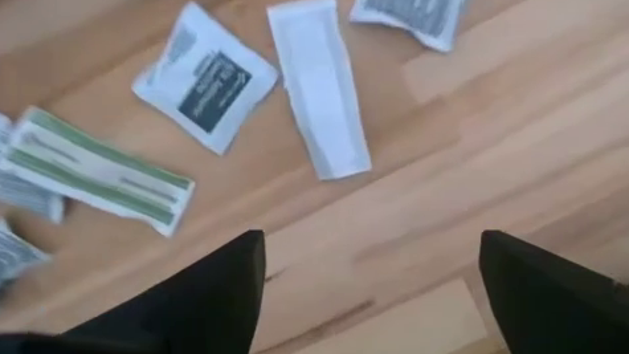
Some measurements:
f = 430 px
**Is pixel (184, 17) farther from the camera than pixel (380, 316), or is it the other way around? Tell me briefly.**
Probably pixel (380, 316).

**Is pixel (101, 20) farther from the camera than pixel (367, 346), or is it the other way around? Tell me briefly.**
Probably pixel (367, 346).

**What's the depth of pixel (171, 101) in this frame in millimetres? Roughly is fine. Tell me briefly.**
Depth: 216 mm.

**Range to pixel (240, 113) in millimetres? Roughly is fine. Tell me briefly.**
Around 217 mm.

